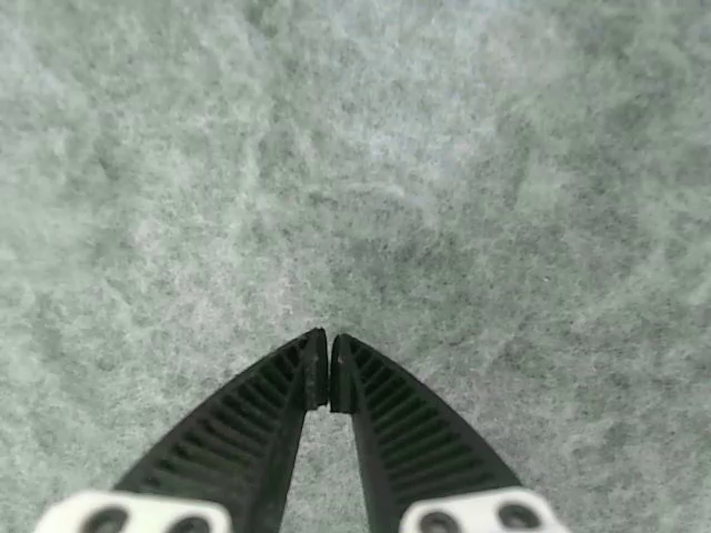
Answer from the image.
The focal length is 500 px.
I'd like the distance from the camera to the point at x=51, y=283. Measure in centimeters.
The camera is 13.2 centimeters from the point at x=51, y=283.
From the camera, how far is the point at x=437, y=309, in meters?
Close to 0.136 meters.
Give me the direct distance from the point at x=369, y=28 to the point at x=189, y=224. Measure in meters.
About 0.065 meters, straight-line.
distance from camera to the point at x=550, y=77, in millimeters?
Depth: 121 millimeters.
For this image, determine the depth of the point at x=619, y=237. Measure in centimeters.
Around 13.2 centimeters.
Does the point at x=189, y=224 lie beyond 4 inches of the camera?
yep
